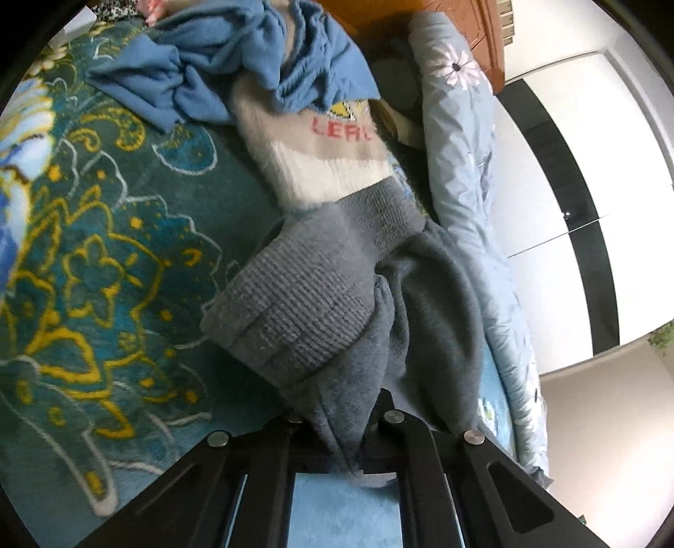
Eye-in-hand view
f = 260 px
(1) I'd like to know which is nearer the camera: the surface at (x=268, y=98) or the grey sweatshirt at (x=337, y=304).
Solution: The grey sweatshirt at (x=337, y=304).
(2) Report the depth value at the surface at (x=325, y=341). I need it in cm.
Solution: 8.1 cm.
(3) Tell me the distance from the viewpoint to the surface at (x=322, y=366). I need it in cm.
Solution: 8.2 cm.
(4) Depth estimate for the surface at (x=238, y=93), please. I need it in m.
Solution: 0.150 m.
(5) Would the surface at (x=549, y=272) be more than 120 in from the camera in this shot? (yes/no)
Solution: No.
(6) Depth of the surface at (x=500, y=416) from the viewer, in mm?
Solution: 489 mm.
